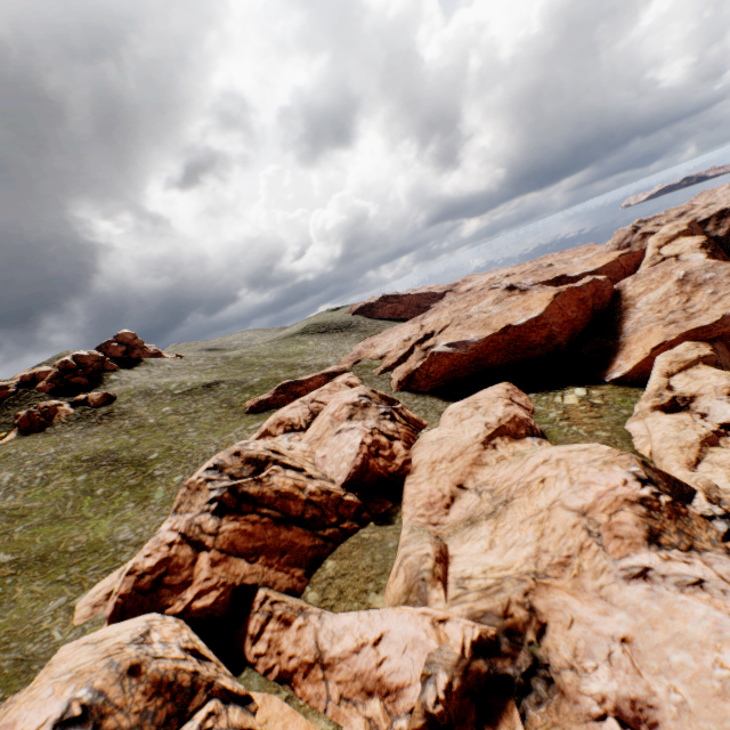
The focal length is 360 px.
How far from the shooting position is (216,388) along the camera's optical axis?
61625 millimetres

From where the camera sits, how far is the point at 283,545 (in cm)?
2523

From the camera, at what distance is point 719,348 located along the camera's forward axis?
128 feet

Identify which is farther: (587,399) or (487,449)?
(587,399)

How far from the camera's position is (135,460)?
42.5 meters

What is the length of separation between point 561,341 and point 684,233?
40.4m

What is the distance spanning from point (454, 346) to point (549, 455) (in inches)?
1088

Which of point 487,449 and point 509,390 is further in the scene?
point 509,390

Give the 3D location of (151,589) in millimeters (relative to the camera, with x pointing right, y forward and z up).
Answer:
(-12753, 21766, -13365)

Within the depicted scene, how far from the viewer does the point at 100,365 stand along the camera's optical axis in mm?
65375

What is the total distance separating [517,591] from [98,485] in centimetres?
4116

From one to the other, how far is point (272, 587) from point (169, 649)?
6.71 m

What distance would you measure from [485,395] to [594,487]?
2115cm

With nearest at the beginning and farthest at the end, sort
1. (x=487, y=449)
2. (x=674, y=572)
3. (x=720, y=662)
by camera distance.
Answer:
(x=720, y=662) < (x=674, y=572) < (x=487, y=449)

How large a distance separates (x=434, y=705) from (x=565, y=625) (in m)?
7.24

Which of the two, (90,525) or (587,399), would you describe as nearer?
(90,525)

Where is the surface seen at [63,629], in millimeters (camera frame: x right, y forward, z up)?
(-19153, 23172, -16763)

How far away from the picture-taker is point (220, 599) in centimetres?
2142

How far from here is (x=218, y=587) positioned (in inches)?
860

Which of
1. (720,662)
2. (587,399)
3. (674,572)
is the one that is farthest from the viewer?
(587,399)

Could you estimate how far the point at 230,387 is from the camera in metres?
61.8

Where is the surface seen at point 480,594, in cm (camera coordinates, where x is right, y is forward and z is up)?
(615, 1938, -1220)

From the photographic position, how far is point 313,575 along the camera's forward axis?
81.4 feet
